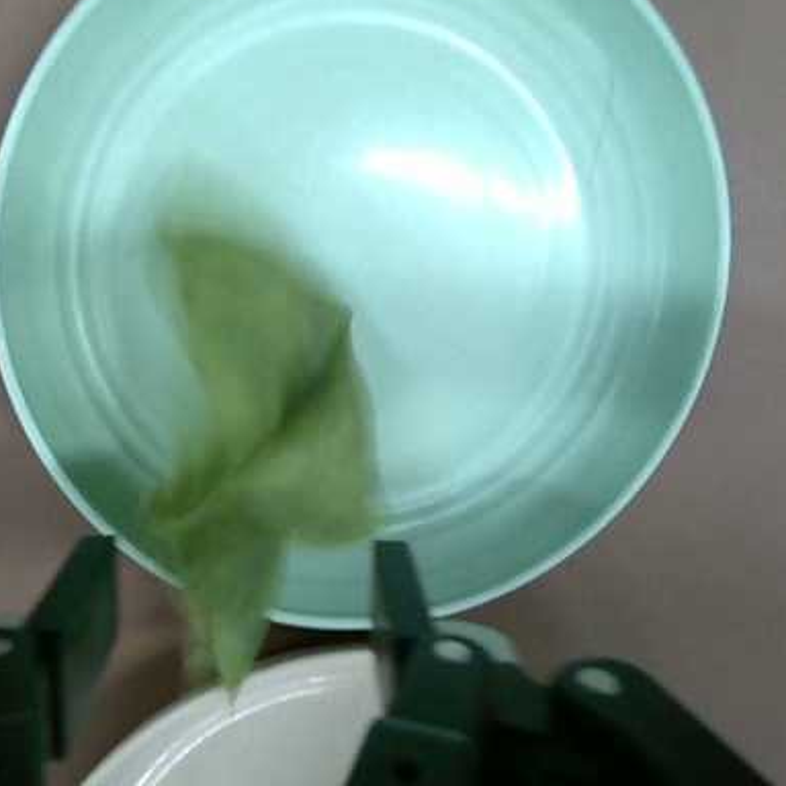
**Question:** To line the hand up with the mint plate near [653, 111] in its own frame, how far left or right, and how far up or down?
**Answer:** 10.7 cm to the right; 10.9 cm up

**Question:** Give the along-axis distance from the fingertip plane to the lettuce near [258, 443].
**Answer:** approx. 4.2 cm

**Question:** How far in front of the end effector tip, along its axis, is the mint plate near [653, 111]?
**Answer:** approx. 5.6 cm

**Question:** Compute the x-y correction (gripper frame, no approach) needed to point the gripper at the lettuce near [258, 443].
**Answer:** 0.1 cm to the right; 2.3 cm up

